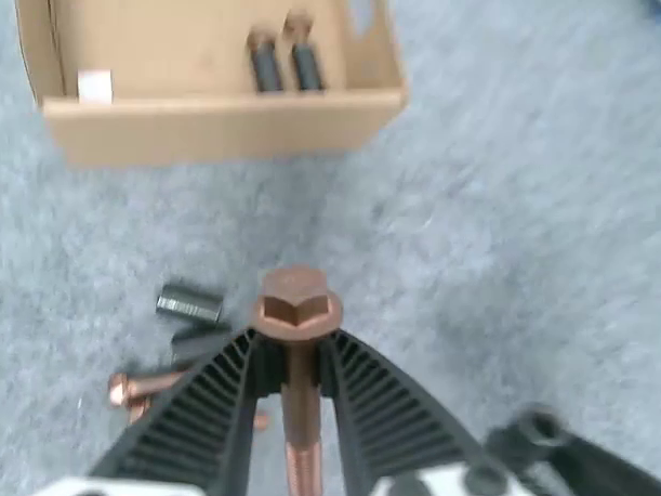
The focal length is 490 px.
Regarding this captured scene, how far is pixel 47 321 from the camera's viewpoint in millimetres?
261

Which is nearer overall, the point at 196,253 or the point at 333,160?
the point at 196,253

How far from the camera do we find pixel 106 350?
10.48 inches

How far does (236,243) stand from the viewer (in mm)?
302

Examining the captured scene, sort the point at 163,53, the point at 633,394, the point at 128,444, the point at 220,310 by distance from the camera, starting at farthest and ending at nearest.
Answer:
the point at 633,394
the point at 163,53
the point at 220,310
the point at 128,444

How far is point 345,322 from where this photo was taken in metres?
0.312

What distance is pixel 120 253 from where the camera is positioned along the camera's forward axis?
0.918ft

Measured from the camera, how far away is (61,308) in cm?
26.4

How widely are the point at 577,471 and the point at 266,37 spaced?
295mm

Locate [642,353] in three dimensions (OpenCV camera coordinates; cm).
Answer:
(24.0, 8.1, 38.0)

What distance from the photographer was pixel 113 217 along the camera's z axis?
11.16 inches

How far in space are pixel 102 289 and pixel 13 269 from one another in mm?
46

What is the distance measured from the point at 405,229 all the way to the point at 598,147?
0.647 feet

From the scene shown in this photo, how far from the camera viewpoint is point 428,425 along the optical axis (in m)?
0.082

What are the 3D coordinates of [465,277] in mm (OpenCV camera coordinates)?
(96, 21, 346)

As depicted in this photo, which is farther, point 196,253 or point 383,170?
point 383,170

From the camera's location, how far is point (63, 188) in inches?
10.97

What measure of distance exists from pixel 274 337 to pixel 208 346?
17.1 cm

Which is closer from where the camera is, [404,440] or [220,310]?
[404,440]

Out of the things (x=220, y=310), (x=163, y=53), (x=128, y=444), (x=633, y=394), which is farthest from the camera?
(x=633, y=394)

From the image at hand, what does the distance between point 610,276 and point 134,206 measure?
0.352 metres

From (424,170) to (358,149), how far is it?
5.2cm

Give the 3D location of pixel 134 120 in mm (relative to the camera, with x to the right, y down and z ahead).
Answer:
(-96, -62, 240)
